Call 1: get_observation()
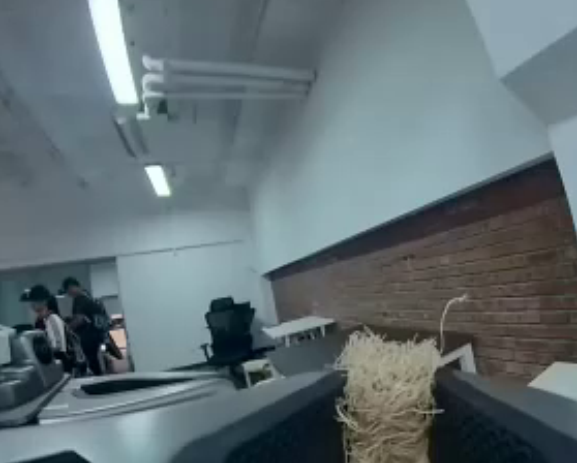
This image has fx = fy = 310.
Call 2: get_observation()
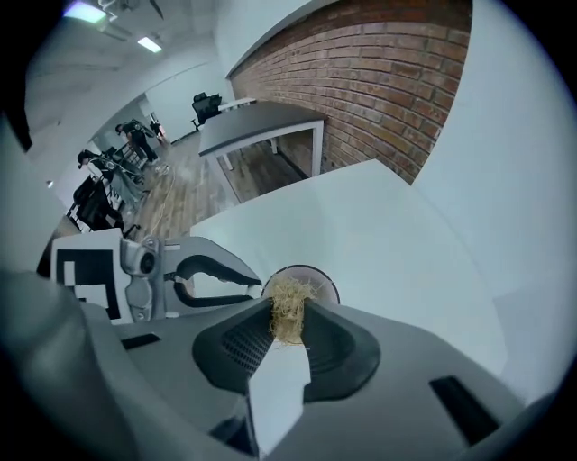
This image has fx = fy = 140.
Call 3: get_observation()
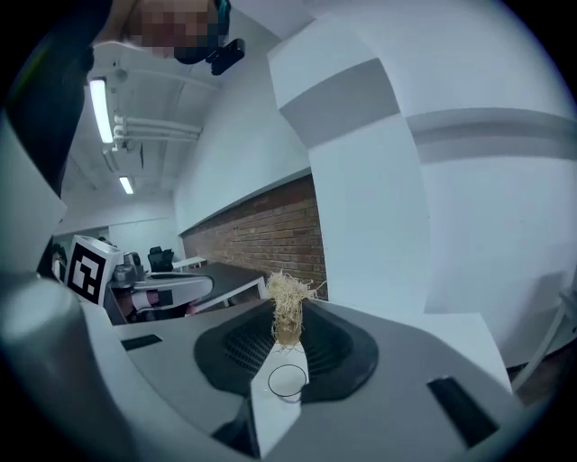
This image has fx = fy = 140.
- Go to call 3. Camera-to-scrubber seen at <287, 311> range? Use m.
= 0.10
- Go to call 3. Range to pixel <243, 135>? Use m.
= 0.88
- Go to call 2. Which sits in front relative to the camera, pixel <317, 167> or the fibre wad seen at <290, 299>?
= fibre wad seen at <290, 299>
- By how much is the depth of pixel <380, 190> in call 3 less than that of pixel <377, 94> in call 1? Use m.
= 1.12
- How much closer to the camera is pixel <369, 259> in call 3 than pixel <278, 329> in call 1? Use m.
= 2.60
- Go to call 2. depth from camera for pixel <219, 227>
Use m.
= 0.29
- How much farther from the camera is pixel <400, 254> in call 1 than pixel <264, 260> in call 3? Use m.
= 0.56
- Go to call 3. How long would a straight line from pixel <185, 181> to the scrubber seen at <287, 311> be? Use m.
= 2.93
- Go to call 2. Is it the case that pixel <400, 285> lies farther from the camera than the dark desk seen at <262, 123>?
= No.
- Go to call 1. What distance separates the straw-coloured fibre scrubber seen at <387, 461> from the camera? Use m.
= 0.09
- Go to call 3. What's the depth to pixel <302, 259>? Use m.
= 0.90
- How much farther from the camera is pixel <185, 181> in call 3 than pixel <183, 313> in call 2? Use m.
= 1.95
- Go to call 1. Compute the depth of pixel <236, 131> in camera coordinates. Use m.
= 3.62
